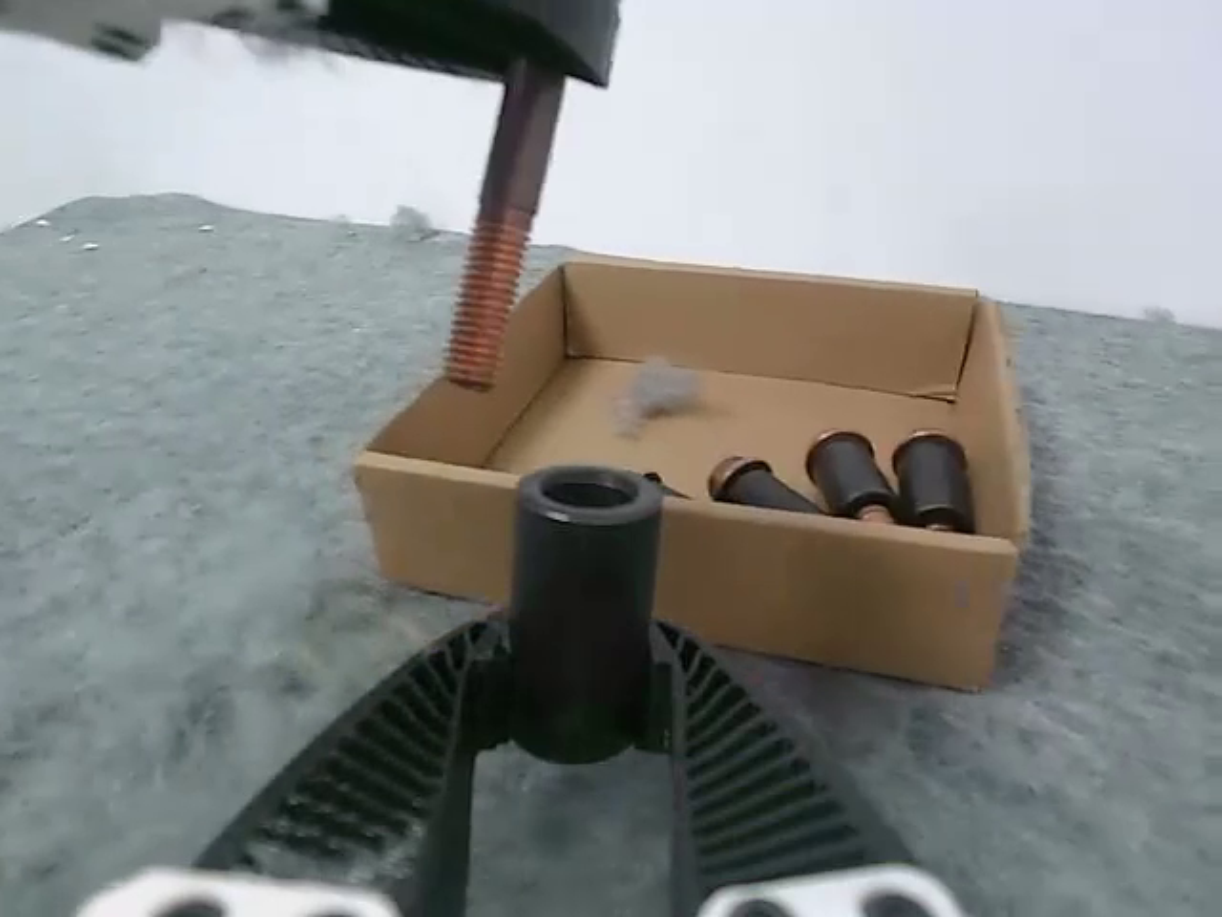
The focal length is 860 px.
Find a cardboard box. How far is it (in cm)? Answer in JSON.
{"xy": [799, 358], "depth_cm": 32.5}
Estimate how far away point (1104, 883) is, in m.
0.158
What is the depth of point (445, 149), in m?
0.512
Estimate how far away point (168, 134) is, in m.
0.620
